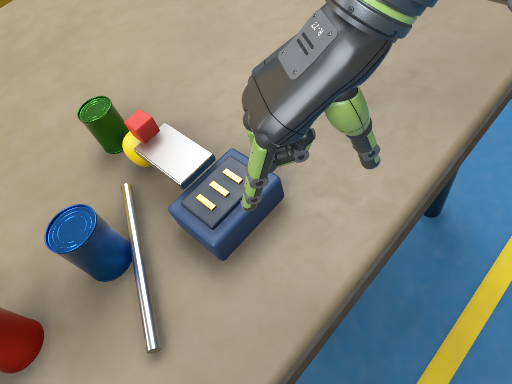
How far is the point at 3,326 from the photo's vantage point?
1.286ft

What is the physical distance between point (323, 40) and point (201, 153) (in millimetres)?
274

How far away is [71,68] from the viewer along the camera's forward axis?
0.76 m

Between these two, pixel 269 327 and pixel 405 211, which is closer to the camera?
pixel 269 327

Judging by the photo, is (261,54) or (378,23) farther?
(261,54)

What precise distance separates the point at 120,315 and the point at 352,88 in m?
0.37

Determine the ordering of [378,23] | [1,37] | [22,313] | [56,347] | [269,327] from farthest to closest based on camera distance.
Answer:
[1,37] → [22,313] → [56,347] → [269,327] → [378,23]

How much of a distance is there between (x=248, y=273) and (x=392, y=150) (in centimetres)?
25.0

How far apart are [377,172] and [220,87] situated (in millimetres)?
308

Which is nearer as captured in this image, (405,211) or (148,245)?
(405,211)

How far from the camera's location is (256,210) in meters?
0.45

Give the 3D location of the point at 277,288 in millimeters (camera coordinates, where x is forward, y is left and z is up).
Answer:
(422, -24, -110)

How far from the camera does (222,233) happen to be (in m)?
0.42

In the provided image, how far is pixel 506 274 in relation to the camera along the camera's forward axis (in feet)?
3.64

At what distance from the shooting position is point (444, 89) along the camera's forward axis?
535 mm

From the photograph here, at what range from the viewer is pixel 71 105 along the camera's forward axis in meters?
0.69

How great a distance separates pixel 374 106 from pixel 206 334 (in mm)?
386

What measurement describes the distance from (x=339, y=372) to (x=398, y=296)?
289 mm

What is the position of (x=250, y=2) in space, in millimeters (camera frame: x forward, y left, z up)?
(765, 11, 390)

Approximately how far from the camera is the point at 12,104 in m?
0.73

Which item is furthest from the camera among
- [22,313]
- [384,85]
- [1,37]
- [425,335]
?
[425,335]

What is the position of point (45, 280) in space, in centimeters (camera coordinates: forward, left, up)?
(49.0, 27.7, -11.7)

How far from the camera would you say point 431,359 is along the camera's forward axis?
103.0 cm
